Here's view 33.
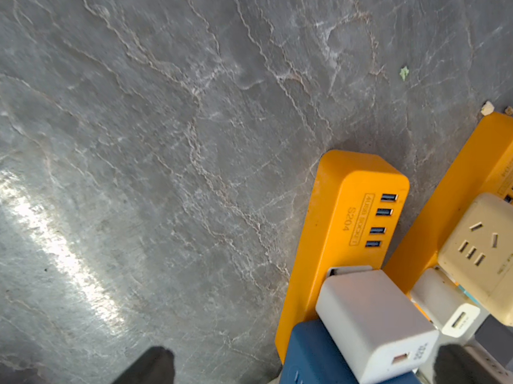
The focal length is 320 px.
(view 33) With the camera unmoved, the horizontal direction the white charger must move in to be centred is left.
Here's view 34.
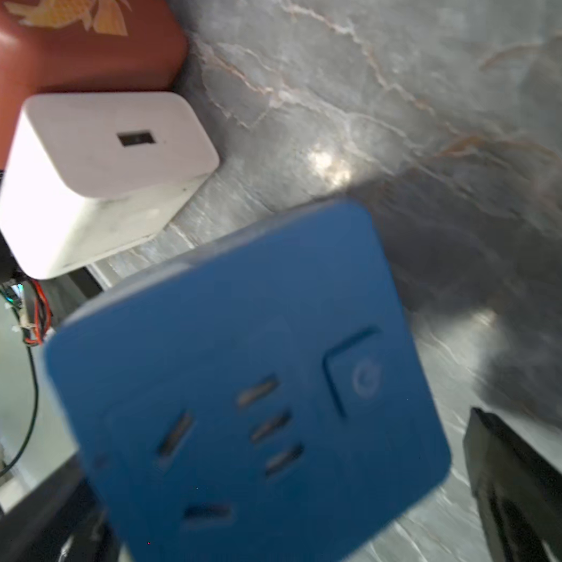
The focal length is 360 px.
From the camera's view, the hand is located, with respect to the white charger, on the right.
